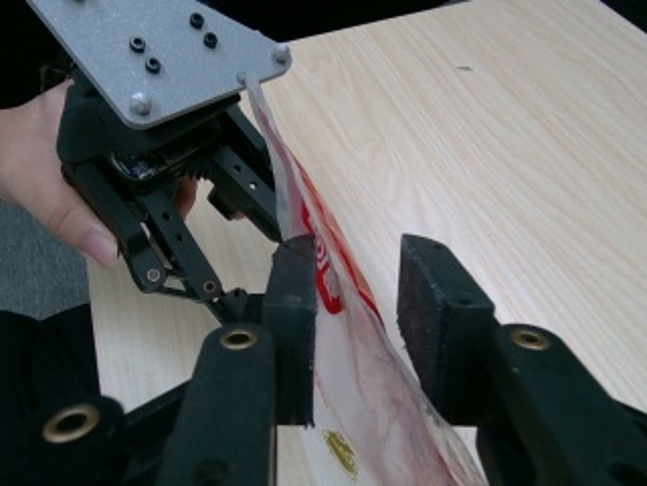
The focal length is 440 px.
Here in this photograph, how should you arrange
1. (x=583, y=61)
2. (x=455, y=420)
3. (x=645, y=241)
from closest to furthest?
(x=455, y=420) → (x=645, y=241) → (x=583, y=61)

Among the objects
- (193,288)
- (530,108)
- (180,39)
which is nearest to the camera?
(180,39)

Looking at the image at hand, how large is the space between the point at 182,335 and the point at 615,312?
291 mm

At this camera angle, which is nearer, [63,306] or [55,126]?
[55,126]

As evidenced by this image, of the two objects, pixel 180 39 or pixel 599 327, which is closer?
pixel 180 39

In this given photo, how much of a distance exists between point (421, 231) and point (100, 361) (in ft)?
0.784

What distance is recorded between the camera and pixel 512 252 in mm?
323

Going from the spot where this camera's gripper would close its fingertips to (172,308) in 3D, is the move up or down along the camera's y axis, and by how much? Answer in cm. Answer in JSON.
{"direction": "down", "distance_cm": 3.8}

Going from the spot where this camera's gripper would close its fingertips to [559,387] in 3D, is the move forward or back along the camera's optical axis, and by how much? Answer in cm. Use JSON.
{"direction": "back", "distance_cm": 5.3}

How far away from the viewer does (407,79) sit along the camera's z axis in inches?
16.99

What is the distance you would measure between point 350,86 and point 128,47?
318 mm

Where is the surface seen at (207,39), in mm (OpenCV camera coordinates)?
(-38, -67, 143)

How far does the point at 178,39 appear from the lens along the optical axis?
0.141 m

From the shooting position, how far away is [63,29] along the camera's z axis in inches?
4.99

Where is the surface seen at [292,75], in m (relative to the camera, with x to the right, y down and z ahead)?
(-0.031, -0.166, 0.436)

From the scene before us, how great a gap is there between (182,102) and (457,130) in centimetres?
30.6

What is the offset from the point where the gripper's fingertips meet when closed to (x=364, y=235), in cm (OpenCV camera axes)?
(2.3, -1.2, 21.9)

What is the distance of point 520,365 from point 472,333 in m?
0.013

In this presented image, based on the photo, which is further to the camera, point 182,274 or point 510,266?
point 510,266

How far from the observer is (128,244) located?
0.556ft

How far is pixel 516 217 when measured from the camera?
0.341 meters

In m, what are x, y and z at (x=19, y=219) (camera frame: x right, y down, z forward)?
(-0.767, -0.059, 1.094)

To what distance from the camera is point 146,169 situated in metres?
0.172

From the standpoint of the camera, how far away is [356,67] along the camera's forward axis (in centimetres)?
44.2

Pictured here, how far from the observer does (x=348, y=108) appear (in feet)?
1.344

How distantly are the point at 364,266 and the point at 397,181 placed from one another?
0.280 feet

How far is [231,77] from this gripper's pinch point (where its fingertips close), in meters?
0.081
